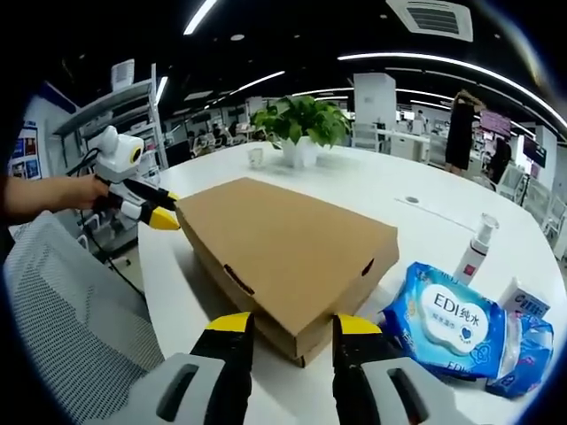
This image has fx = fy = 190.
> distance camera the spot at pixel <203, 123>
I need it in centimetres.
513.6 cm
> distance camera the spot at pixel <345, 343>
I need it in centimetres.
7.3 cm
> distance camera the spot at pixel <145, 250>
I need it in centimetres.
33.3 cm
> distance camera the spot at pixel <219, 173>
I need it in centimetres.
79.2 cm
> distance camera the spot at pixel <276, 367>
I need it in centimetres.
15.1 cm
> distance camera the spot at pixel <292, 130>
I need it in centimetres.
55.1 cm
